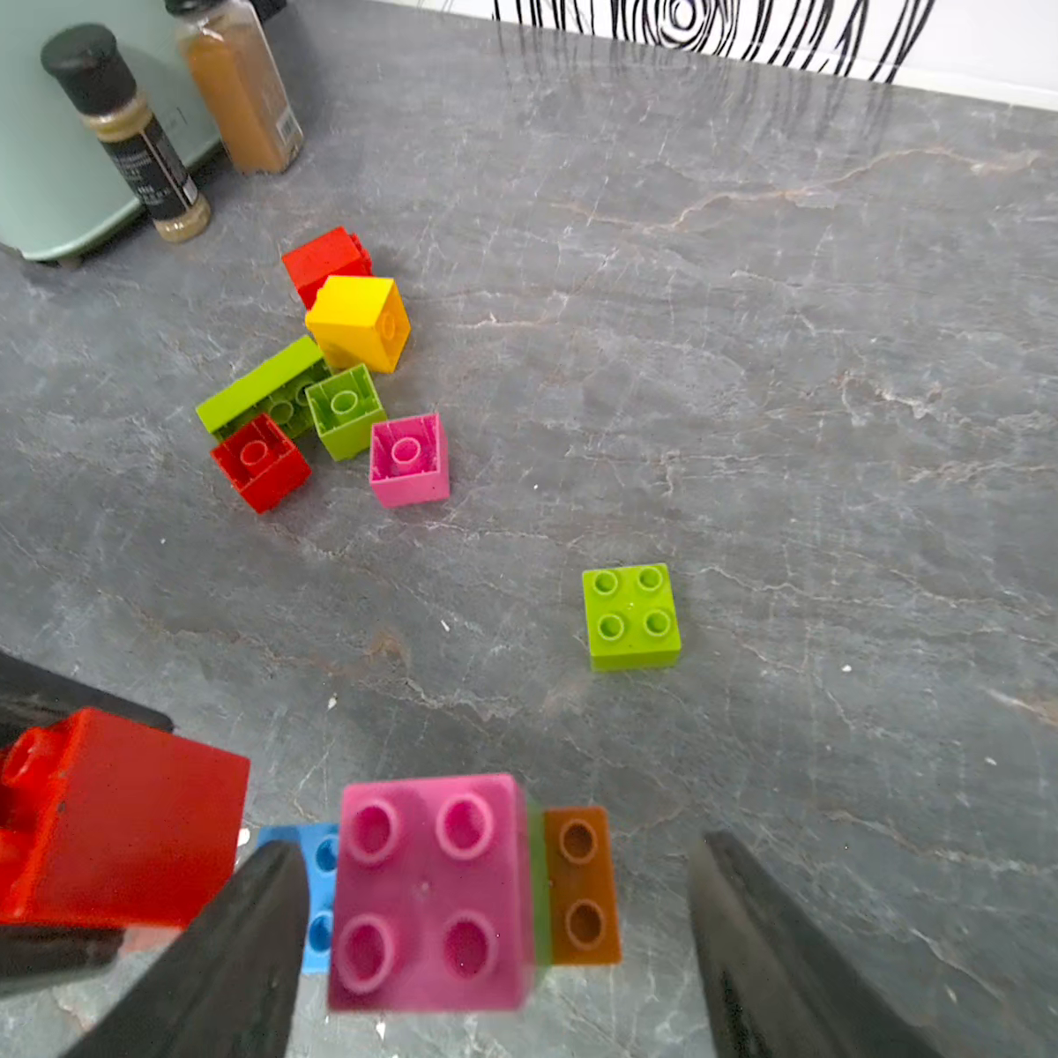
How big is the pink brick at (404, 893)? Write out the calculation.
Physical size ≈ 3.2 cm
Endpoints: (336, 893), (531, 893)
Apparent size = 531 - 336 = 195 px
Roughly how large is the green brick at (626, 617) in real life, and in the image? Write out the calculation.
Physical size ≈ 3.1 cm
Endpoints: (587, 622), (675, 613)
Apparent size = sqrt((675 - 587)^2 + (622 - 613)^2) = 88 px
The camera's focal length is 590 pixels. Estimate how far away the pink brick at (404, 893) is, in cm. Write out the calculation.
Distance = focal length * physical size / apparent size = 590 * 3.2 / 195 = 9.7 cm
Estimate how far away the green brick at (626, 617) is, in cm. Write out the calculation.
Distance = focal length * physical size / apparent size = 590 * 3.1 / 88 = 20.8 cm
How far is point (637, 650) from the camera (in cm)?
20.9
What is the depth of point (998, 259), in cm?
28.8
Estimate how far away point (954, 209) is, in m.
0.308
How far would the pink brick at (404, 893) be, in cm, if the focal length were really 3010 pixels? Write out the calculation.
Distance = focal length * physical size / apparent size = 3010 * 3.2 / 195 = 49.4 cm
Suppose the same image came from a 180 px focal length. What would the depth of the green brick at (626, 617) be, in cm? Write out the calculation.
Distance = focal length * physical size / apparent size = 180 * 3.1 / 88 = 6.3 cm
